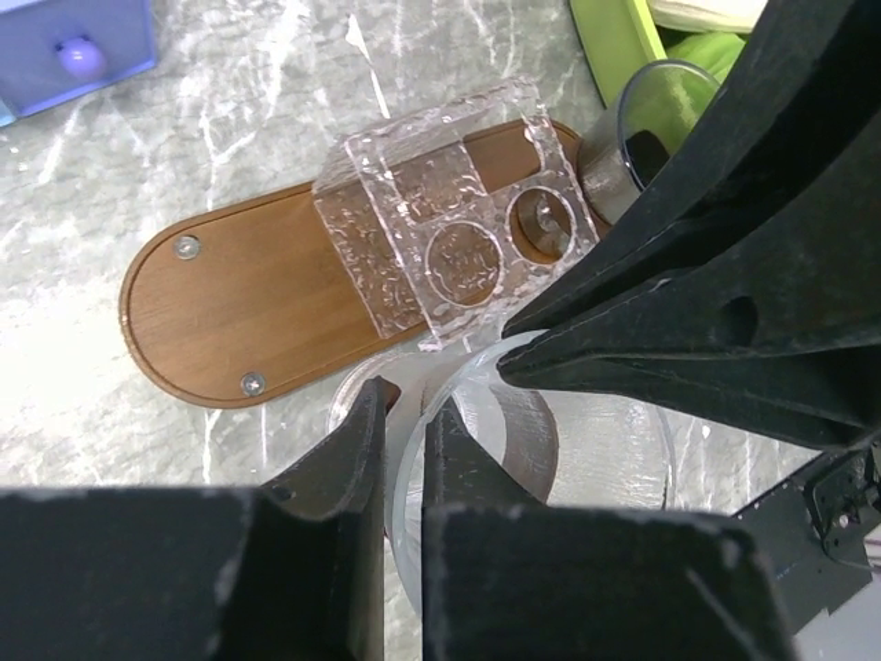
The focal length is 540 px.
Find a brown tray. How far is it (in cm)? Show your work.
Location: (267, 303)
Edge pixels: (130, 352), (339, 260)
Size in the image = sqrt((339 - 130)^2 + (352 - 260)^2) = 228 px
True size ≈ 11.3 cm
Distance = focal length * true size / size in the image = 540 * 11.3 / 228 = 26.8 cm
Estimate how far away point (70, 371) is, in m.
0.268
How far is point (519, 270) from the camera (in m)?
0.248
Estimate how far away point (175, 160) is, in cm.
29.3
